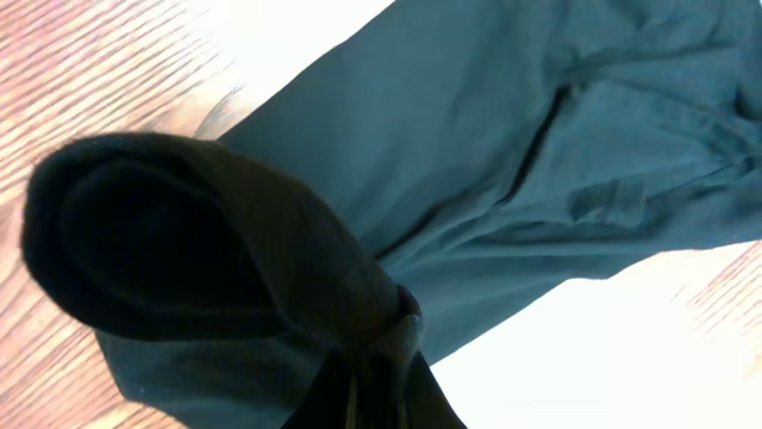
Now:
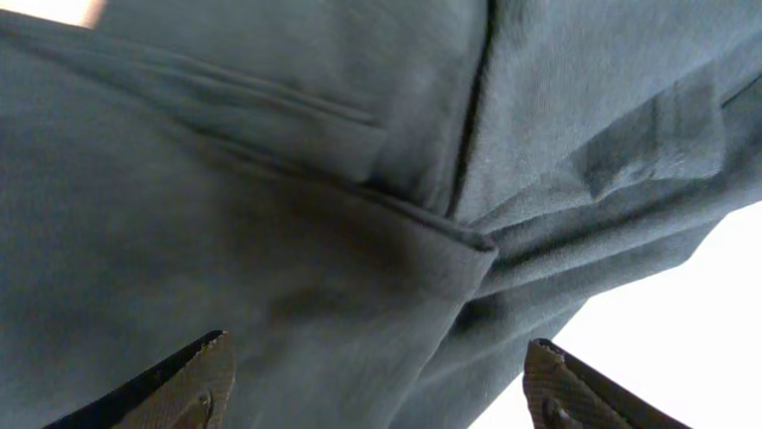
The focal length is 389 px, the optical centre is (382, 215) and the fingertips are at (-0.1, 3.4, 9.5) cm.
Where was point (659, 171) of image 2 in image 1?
[609, 216]
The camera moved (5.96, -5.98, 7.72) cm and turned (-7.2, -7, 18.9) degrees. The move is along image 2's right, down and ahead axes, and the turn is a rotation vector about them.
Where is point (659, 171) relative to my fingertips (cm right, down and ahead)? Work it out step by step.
Same point in image 1: (609, 216)
Lens distortion: small
With the camera's turn undone = (609, 216) rotated by (7.2, 7, -18.9) degrees = (661, 76)
Parallax in y = 76 - 171 = -95 px
Pixels from centre = 76 - 215 = -139 px
Depth = (focal length * move down - pixels from centre * move ahead) / parallax = (389 * (-5.98) - (-139) * 7.72) / (-95) = (-2326.22 - (-1073.08)) / (-95) = -1253.14 / (-95) = 13.2 cm
Right of the camera = (x - centre x) * depth / focal length = (659 - 382) * 13.2 / 389 = 9.4 cm
Down from the camera = (y - centre y) * depth / focal length = (171 - 215) * 13.2 / 389 = -1.5 cm
From the fingertips = (right, down, depth) - fingertips = (9.4, -1.5, 13.2) - (-0.1, 3.4, 9.5) = (9.5, -4.9, 3.7) cm
Between the fingers? no
